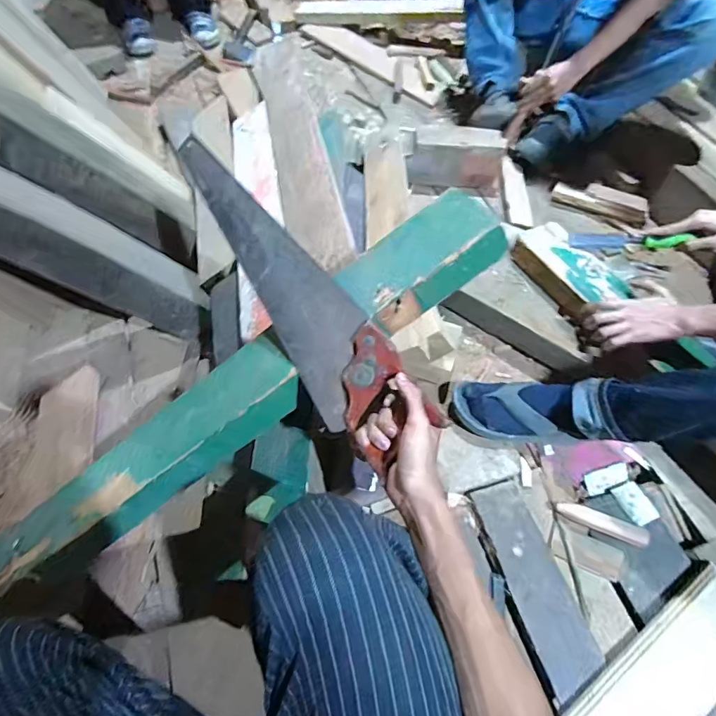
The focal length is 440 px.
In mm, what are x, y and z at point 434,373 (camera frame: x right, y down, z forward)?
(139, 29, 813)

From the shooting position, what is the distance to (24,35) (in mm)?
921

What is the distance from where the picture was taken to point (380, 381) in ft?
1.625

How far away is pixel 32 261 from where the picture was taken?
0.707 metres

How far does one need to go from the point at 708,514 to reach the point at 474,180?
2.869 ft

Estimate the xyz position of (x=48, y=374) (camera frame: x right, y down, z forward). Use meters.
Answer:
(-0.637, 0.034, 0.857)

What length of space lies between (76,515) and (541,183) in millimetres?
1288

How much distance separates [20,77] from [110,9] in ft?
2.809

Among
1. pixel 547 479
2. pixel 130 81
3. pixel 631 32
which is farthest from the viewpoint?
pixel 130 81

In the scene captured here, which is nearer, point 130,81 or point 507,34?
point 507,34

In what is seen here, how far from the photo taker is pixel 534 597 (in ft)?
2.272

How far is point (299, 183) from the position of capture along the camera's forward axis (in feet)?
2.741

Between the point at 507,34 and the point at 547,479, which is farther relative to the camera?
the point at 507,34

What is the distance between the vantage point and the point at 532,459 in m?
0.817

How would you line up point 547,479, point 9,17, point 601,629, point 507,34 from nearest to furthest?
point 601,629 < point 547,479 < point 9,17 < point 507,34

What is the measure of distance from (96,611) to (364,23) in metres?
1.833

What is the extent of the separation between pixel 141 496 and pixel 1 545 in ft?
0.825

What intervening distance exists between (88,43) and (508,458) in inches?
70.16

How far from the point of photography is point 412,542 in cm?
42.3

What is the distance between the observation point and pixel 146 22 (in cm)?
140.0

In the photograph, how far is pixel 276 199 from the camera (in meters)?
0.833

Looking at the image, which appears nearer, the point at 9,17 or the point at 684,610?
the point at 684,610

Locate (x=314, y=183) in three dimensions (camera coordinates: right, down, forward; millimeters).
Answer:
(-83, -323, 810)
